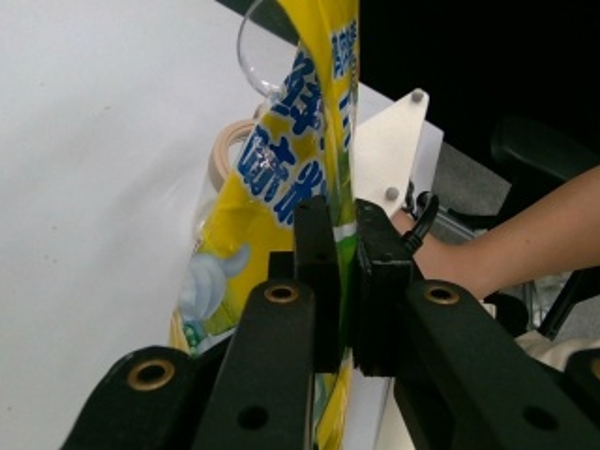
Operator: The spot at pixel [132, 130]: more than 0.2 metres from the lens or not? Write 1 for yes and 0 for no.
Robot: 1
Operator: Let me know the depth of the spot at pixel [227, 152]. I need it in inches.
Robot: 10.6 inches
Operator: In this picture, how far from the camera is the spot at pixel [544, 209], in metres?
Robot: 0.304 metres
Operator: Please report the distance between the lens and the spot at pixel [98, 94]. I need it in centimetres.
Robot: 37.2 centimetres
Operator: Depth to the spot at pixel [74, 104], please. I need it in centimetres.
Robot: 35.7 centimetres
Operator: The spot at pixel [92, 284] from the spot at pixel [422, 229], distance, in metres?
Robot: 0.224 metres
